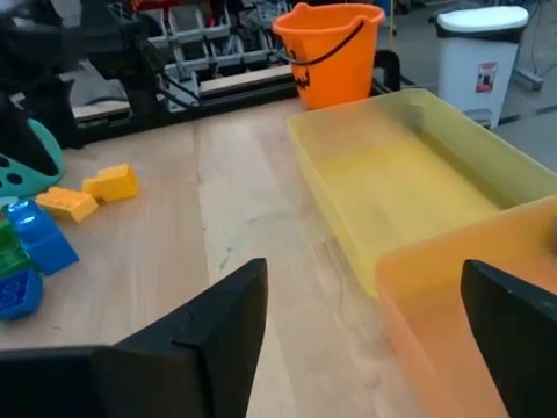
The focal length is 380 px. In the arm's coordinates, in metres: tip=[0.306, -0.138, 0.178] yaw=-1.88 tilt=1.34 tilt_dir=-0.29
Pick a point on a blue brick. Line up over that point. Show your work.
Blue brick: at (14, 296)
Going straight down, the gripper lands: below the picture
Offset right in the picture ≈ -0.297 m
Offset up in the picture ≈ 0.141 m
Picture right, in the arm's axes = (cos(yaw), sin(yaw)) = (cos(-1.88), sin(-1.88)) = (-0.304, -0.953)
Picture up, in the arm's axes = (-sin(yaw), cos(yaw)) = (0.953, -0.304)
Move = offset right · picture right + offset up · picture up = -0.297 · (-0.304, -0.953) + 0.141 · (0.953, -0.304) = (0.225, 0.240) m
Goal = tip + move = (0.306, -0.138) + (0.225, 0.240) = (0.531, 0.102) m
Distance to move = √(0.225² + 0.240²) = 0.329 m
Lined up already (within 0.02 m)? 0.329 ≥ 0.02, so no
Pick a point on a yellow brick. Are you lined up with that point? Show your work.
Yellow brick: at (69, 204)
Going straight down, the gripper lands: below the picture
Offset right in the picture ≈ -0.323 m
Offset up in the picture ≈ 0.273 m
Picture right, in the arm's axes = (cos(yaw), sin(yaw)) = (cos(-1.88), sin(-1.88)) = (-0.304, -0.953)
Picture up, in the arm's axes = (-sin(yaw), cos(yaw)) = (0.953, -0.304)
Move = offset right · picture right + offset up · picture up = -0.323 · (-0.304, -0.953) + 0.273 · (0.953, -0.304) = (0.358, 0.225) m
Goal = tip + move = (0.306, -0.138) + (0.358, 0.225) = (0.664, 0.087) m
Distance to move = √(0.358² + 0.225²) = 0.423 m
Lined up (within 0.02 m)? 0.423 ≥ 0.02, so no
